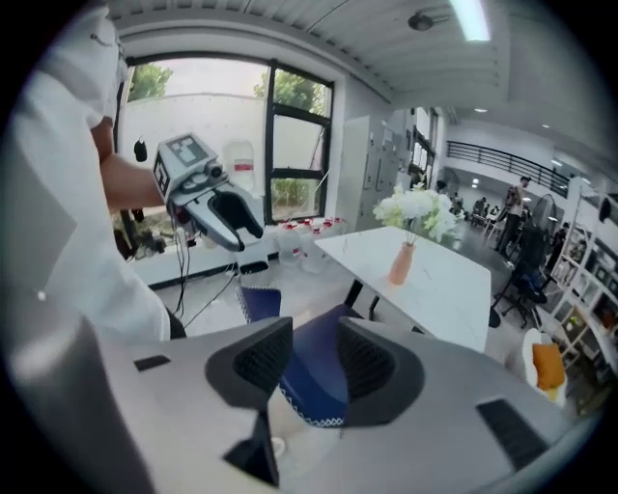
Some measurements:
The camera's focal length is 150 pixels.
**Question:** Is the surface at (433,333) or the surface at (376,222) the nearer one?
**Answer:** Between the surface at (376,222) and the surface at (433,333), the nearer to the camera turns out to be the surface at (433,333).

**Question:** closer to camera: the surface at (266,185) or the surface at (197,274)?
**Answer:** Out of the surface at (266,185) and the surface at (197,274), closest to the camera is the surface at (197,274).

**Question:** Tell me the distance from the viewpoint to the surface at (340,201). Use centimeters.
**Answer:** Measured from the camera, the surface at (340,201) is 201cm away.

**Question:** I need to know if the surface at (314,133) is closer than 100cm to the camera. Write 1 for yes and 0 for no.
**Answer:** 0

